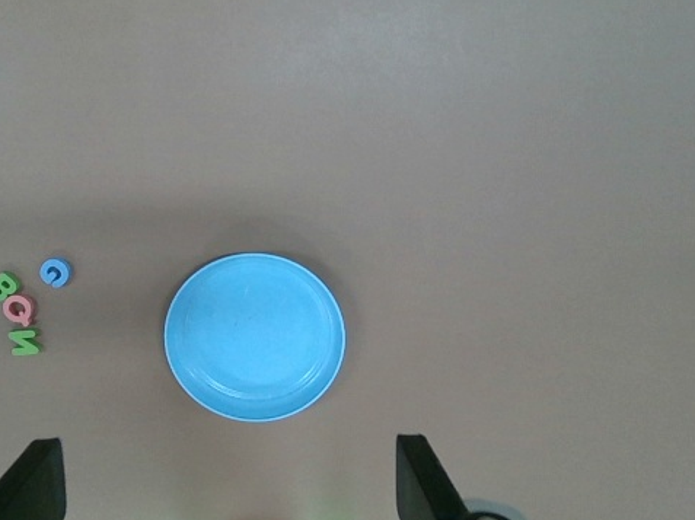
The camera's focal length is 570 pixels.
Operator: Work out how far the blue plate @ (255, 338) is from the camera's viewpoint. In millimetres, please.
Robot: 635 mm
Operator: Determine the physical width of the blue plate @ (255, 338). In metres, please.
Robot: 0.199 m
